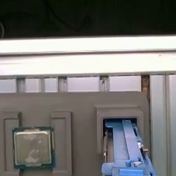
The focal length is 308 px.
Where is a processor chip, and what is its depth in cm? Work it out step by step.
Position in the image: (33, 147)
Edges: (13, 148), (54, 147)
Span in pixels = √((54 - 13)² + (148 - 147)²) = 41 px
Actual span ≈ 3.6 cm
Depth = focal length · actual span / span in pixels = 308 · 3.6 / 41 = 27.0 cm
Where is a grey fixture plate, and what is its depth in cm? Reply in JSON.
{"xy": [73, 109], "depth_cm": 28.8}
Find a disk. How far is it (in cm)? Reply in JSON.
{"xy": [122, 147], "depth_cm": 18.6}
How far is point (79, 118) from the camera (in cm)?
28.8
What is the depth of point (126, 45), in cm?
29.4
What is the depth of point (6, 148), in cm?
27.7
